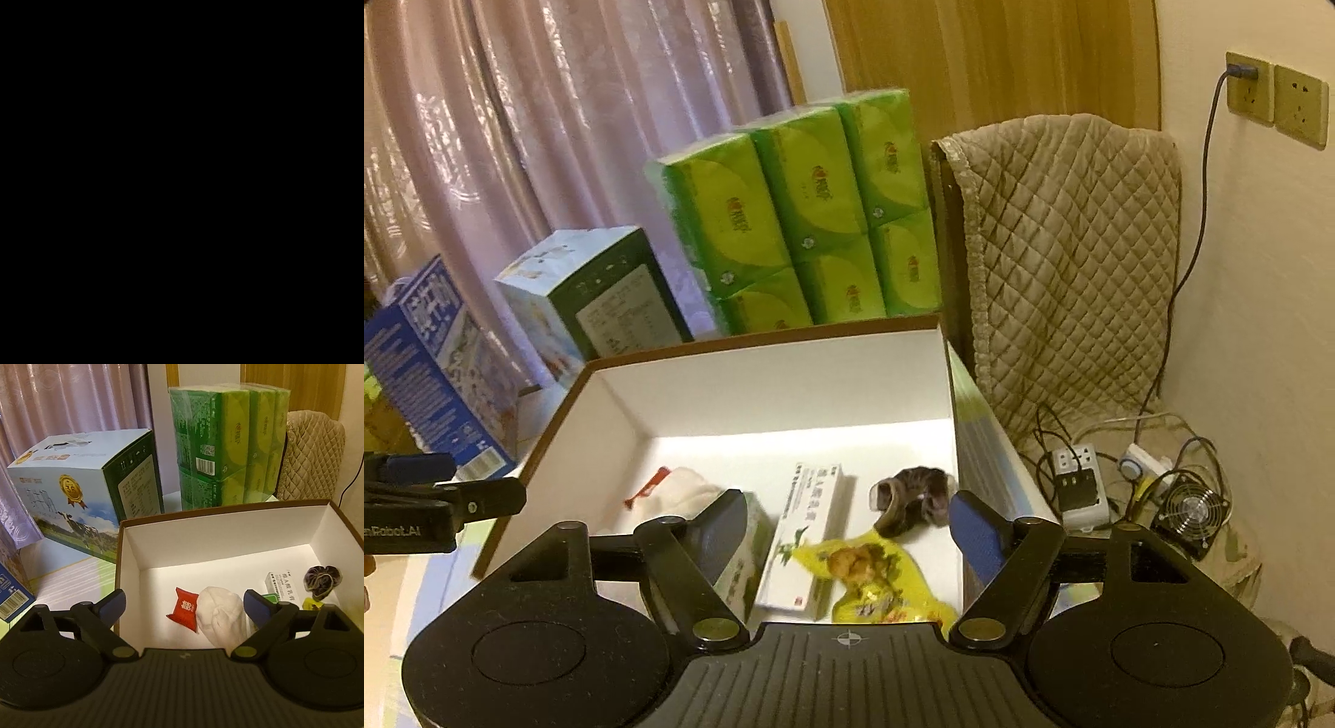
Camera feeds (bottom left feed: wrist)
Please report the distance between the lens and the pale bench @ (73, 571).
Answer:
365mm or so.
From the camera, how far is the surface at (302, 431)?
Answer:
Roughly 450mm from the viewpoint.
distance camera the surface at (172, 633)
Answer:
It's 286mm away.
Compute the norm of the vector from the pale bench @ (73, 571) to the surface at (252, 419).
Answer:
My estimate is 414mm.
